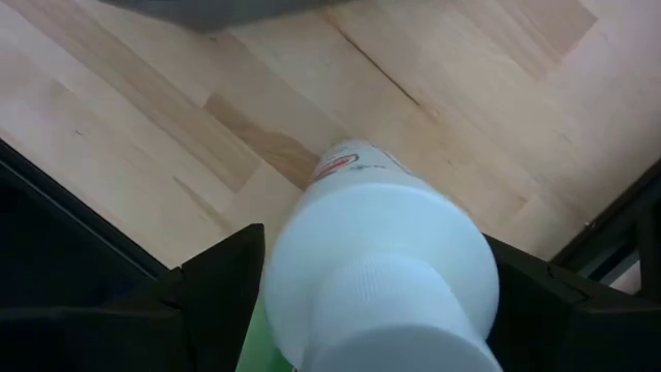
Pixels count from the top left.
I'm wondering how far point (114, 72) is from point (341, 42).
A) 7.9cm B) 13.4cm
B
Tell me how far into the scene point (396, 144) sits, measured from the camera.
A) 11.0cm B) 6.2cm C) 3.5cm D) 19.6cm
D
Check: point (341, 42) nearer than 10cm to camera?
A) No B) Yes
A
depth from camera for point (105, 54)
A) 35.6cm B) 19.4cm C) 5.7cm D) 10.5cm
B
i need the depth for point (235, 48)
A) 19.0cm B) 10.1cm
A
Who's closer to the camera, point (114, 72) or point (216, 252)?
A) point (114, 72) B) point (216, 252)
B
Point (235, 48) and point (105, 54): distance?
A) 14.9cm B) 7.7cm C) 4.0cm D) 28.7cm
B
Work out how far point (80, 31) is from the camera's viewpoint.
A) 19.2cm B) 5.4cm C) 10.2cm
A
